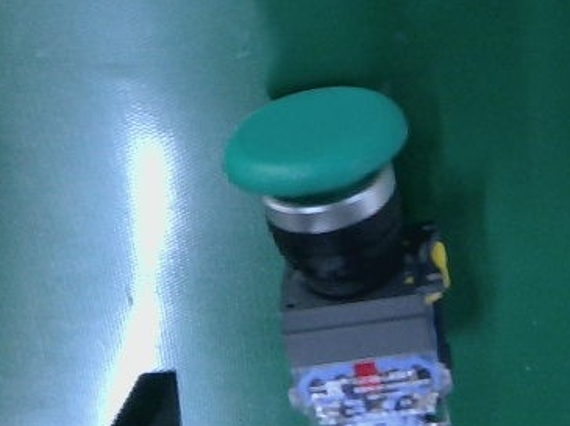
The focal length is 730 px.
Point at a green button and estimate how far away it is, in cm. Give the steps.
Position in the image: (316, 141)
Edge pixels: (225, 165), (404, 120)
Apparent span = √((404 - 225)² + (165 - 120)²) = 185 px
Real span ≈ 3.9 cm
Depth = focal length · real span / apparent span = 730 · 3.9 / 185 = 15.4 cm
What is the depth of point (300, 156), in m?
0.145
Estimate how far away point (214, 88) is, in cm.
16.7
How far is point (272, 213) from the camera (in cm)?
15.1
